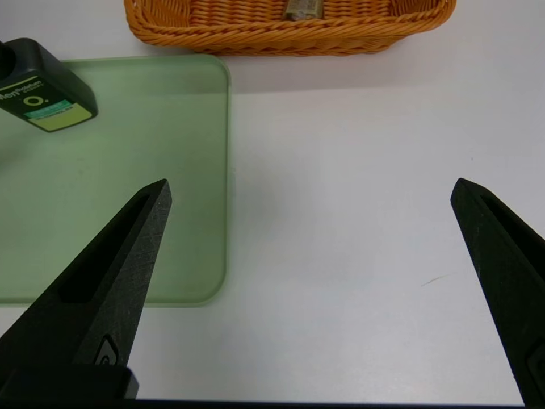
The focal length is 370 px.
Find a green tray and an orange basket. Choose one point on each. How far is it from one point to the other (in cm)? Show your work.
Green tray: at (11, 213), depth ≈ 39.6 cm
Orange basket: at (233, 27), depth ≈ 32.6 cm
Gap in the image plane ≈ 30.0 cm
Depth gap = 39.6 − 32.6 = 7.0 cm
Total distance = √(gap in the image plane² + depth gap²) = √(30.0² + 7.0²) = 30.8 cm
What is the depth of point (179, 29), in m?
0.330
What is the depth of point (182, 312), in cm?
36.8
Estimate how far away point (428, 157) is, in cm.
38.4
